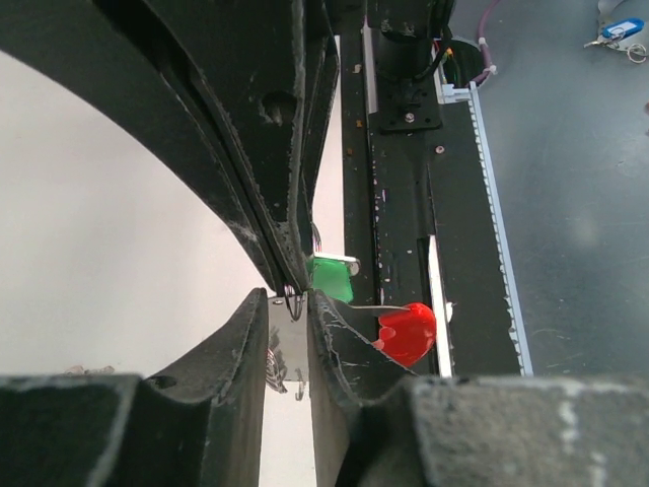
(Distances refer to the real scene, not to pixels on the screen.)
Estimate the distance that separates the spot at <115, 69> and the spot at <526, 64>. Reply in plain English.
Answer:
~58.8 cm
Camera-wise, the spot at <115, 69> or the spot at <526, 64>, which is closer? Reply in plain English.
Answer:
The spot at <115, 69> is in front.
Which is nearer to us in this shot, the spot at <641, 54> or the spot at <279, 407>? Reply in plain English.
Answer:
The spot at <279, 407> is nearer.
Of the two, the spot at <198, 251> and the spot at <189, 36>, which one is farther back? Reply in plain English.
Answer:
the spot at <198, 251>
What's the camera's distance to the spot at <221, 239>? Reply in plain English.
Answer:
Approximately 48.1 cm.
How far would I have to move to get from the spot at <221, 239> to the spot at <279, 407> in a straight line? Reply in plain English.
Answer:
It comes to 19.0 cm.
